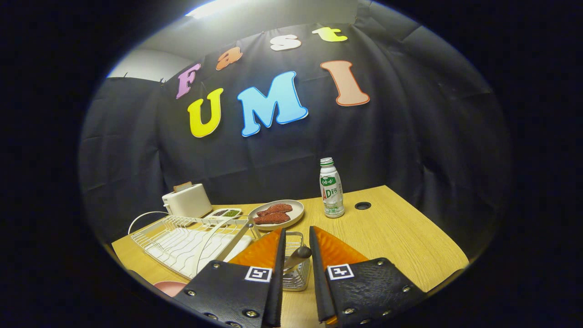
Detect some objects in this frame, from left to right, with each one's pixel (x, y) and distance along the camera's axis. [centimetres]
white toaster: [193, 201], 54.6 cm
yellow letter sign: [198, 130], 74.1 cm
brown meat piece: [274, 217], 45.4 cm
brown meat piece: [282, 207], 53.1 cm
blue letter sign: [282, 93], 59.3 cm
white bottle: [330, 187], 38.9 cm

